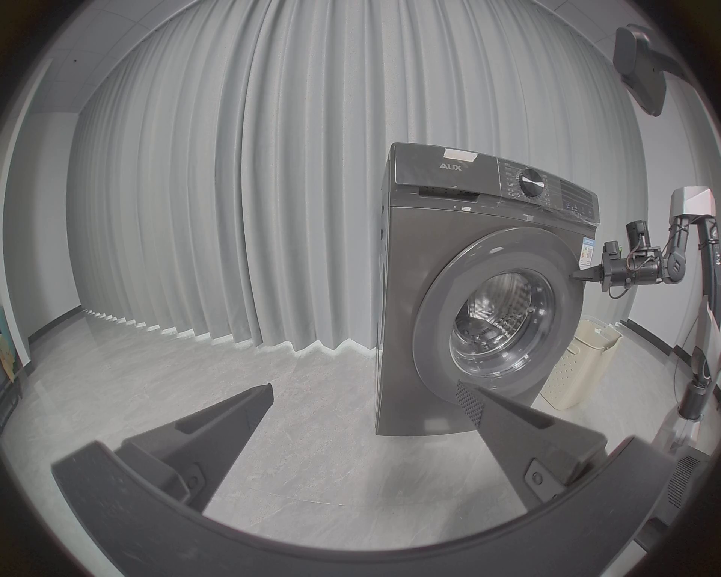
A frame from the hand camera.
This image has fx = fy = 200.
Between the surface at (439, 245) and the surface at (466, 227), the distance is 6.5 cm.
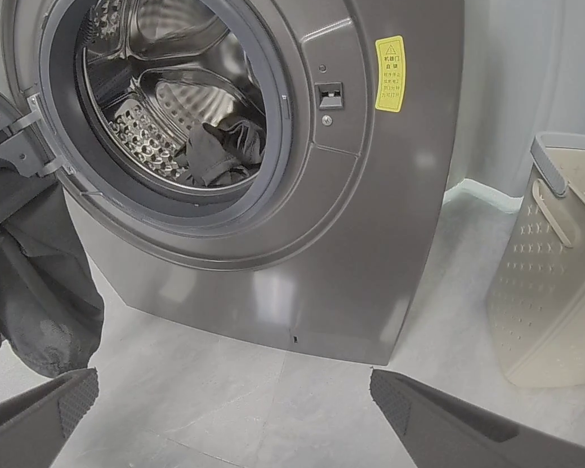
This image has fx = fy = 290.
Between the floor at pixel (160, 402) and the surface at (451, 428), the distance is 57.3 cm.
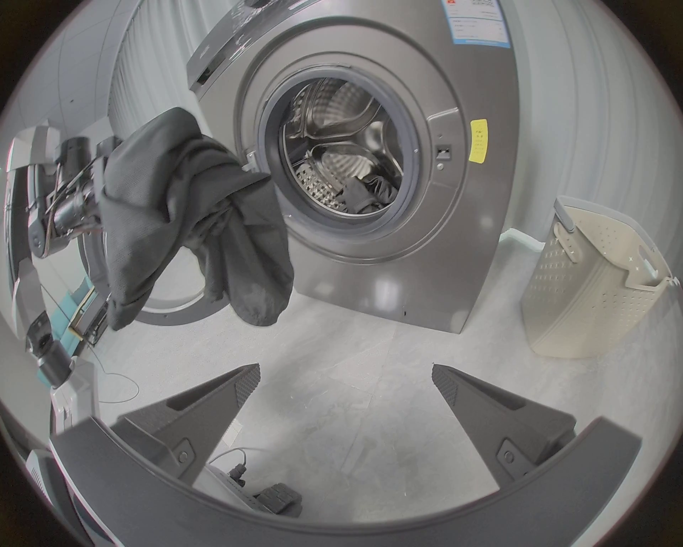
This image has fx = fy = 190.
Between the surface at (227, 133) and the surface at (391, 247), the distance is 45.1 cm.
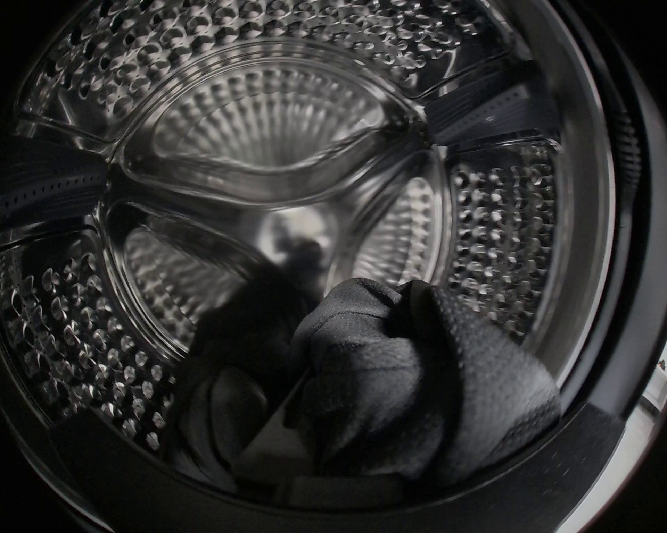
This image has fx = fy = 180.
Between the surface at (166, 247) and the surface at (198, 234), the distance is 5.1 cm.
